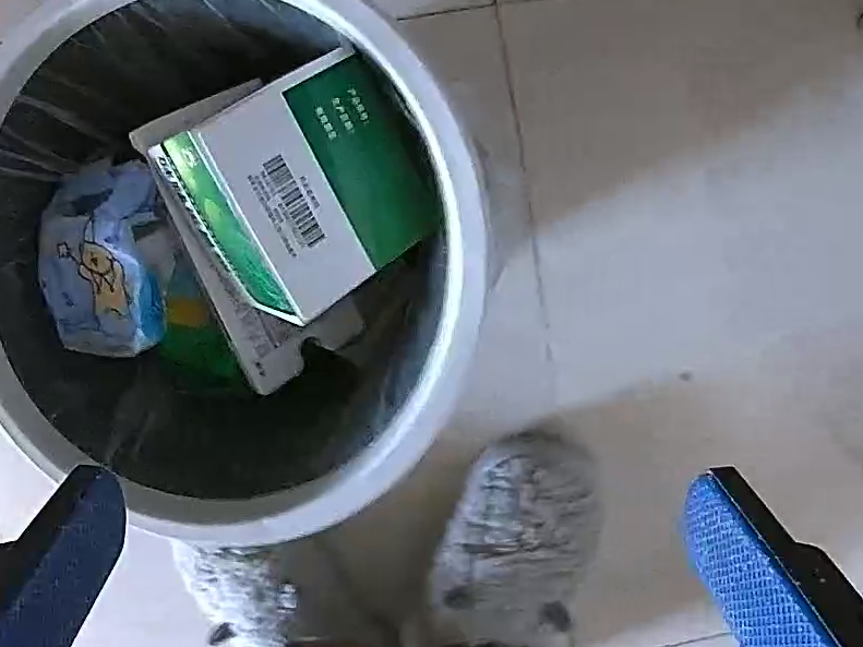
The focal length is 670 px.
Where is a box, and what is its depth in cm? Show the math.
Location: (301, 186)
Endpoints: (248, 96), (371, 275)
Size in pixels = √((371 − 248)² + (275 − 96)²) = 217 px
Actual size ≈ 8.2 cm
Distance from the camera = focal length × actual size / size in pixels = 670 × 8.2 / 217 = 25.3 cm
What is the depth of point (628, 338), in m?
0.50
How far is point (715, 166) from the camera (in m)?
0.47
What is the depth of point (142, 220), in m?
0.28
